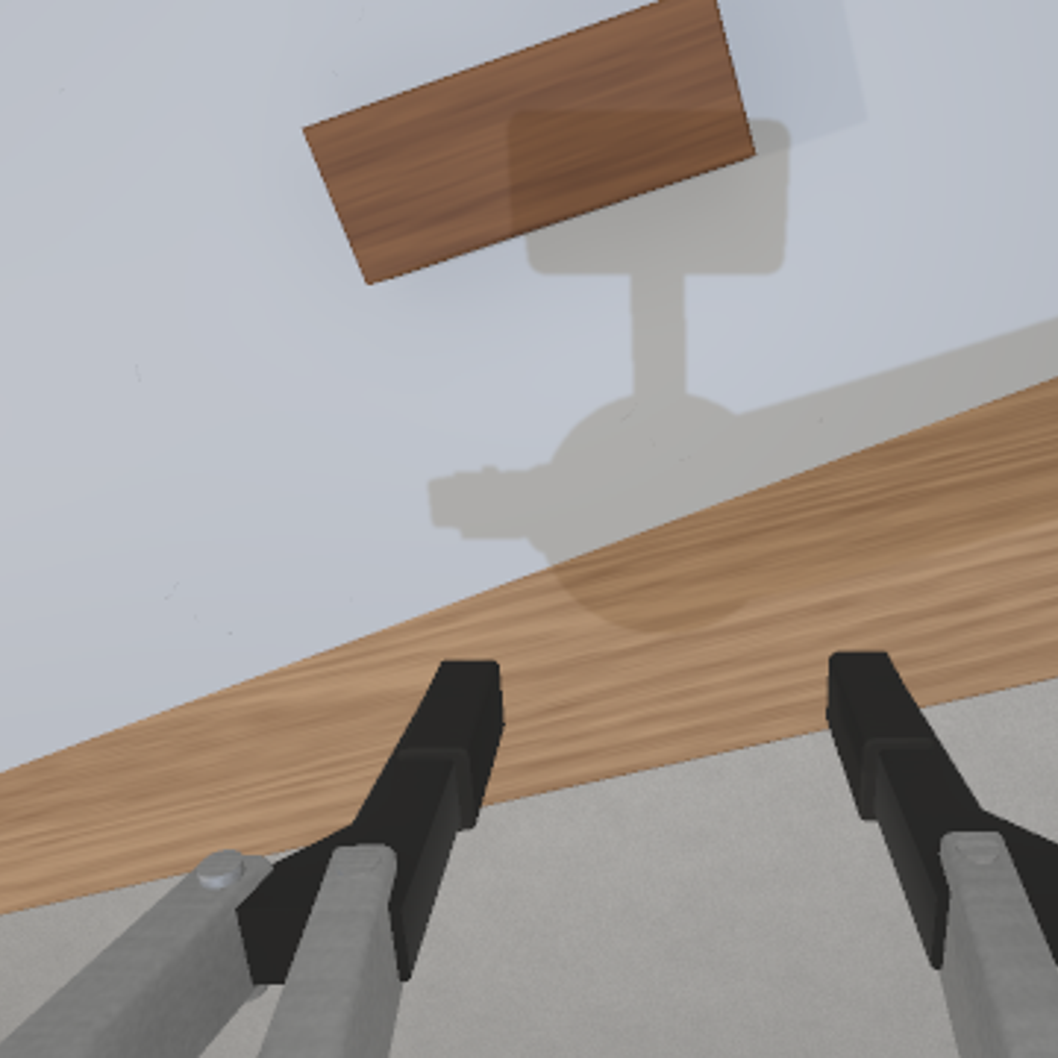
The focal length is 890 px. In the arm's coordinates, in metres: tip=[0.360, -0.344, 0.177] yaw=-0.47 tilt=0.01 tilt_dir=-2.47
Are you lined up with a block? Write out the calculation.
Block: pixel (533, 136)
Spot straight below the gripper: (661, 461)
Error right in the picture ≈ -0.031 m
Error up in the picture ≈ 0.092 m
Picture right, in the arm's axes = (cos(yaw), sin(yaw)) = (cos(-0.47), sin(-0.47)) = (0.892, -0.453)
Picture up, in the arm's axes = (-sin(yaw), cos(yaw)) = (0.453, 0.892)
Move = error right * picture right + error up * picture up = -0.031 * (0.892, -0.453) + 0.092 * (0.453, 0.892) = (0.014, 0.096) m
Target = tip + move = (0.360, -0.344) + (0.014, 0.096) = (0.374, -0.248) m
Length of the move = sqrt(0.014^2 + 0.096^2) = 0.097 m
Lined up (within 0.02 m)? 0.097 >= 0.02, so no
